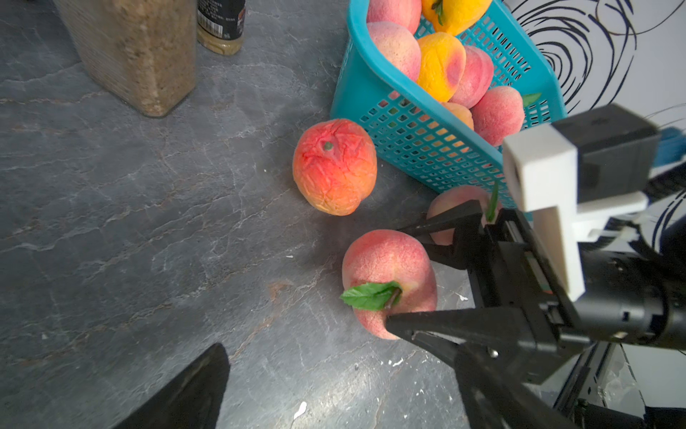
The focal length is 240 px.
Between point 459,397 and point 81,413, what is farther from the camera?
point 459,397

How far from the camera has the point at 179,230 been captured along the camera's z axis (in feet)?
0.54

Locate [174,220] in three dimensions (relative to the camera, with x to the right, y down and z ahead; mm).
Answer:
(-114, 2, 165)

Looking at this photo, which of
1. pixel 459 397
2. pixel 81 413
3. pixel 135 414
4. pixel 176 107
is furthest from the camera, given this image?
pixel 459 397

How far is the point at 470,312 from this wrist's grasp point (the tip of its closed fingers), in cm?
8.9

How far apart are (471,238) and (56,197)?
28.7 cm

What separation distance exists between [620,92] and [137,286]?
79.5 centimetres

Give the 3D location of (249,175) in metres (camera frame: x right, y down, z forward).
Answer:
(-0.076, -0.032, 0.198)

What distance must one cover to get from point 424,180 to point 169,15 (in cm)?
26.1

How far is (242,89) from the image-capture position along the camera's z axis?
0.21 meters

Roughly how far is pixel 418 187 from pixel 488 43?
23.6 cm

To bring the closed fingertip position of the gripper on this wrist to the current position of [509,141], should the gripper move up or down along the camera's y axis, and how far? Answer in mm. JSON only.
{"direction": "up", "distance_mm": 85}

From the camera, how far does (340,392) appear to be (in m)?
0.19

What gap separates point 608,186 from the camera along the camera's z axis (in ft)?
0.34

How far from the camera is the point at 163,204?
164mm

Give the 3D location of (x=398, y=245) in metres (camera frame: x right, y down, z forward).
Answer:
(0.043, 0.020, 0.178)

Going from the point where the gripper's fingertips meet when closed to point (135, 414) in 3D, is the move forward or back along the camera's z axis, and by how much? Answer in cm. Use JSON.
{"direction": "back", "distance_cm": 3.4}

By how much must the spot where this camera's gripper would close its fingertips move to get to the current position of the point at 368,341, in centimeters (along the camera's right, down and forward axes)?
(2.5, 5.5, 12.2)

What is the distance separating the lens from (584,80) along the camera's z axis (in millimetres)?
508

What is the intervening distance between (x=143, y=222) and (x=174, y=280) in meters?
0.04

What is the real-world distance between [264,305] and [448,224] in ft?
0.52

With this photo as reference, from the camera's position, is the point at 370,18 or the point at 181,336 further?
the point at 370,18

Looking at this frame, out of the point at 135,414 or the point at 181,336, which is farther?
the point at 181,336

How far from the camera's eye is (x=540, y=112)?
368 mm

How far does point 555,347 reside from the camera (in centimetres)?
11.8

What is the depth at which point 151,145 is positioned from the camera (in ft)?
0.55

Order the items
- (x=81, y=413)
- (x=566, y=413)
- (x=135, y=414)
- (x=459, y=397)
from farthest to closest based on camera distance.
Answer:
(x=566, y=413)
(x=459, y=397)
(x=81, y=413)
(x=135, y=414)
